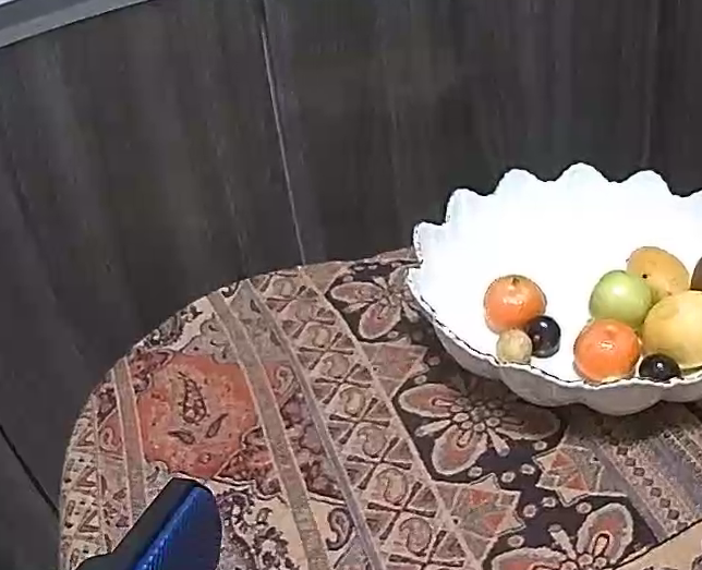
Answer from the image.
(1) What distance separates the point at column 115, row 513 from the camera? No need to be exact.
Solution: about 16 in
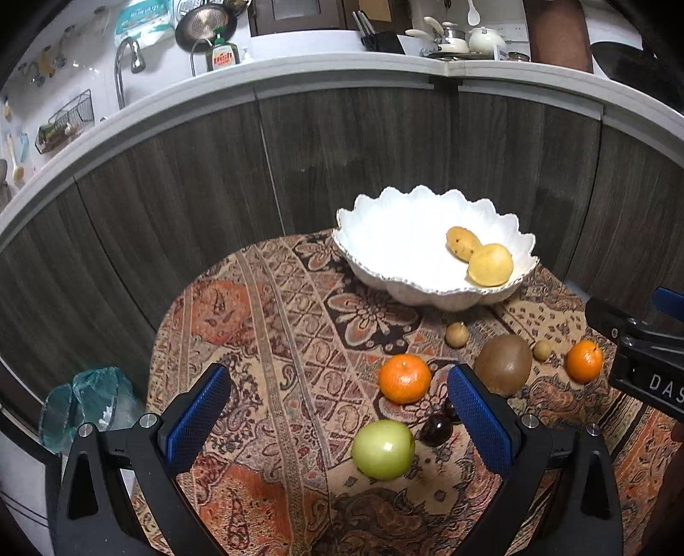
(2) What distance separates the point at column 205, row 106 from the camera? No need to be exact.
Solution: about 13 in
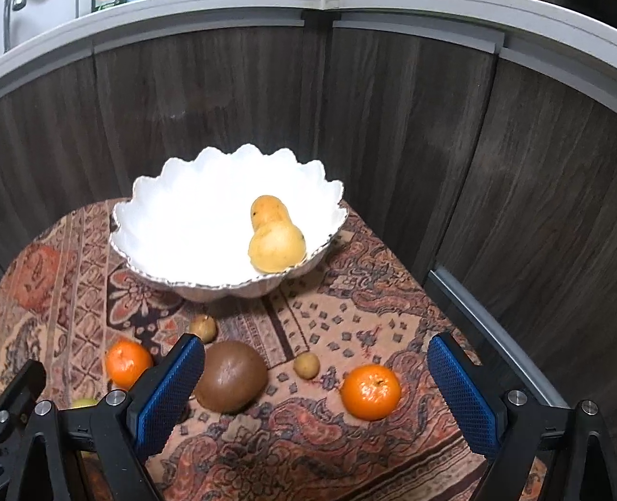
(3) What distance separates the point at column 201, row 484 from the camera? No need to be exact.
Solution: about 6 in
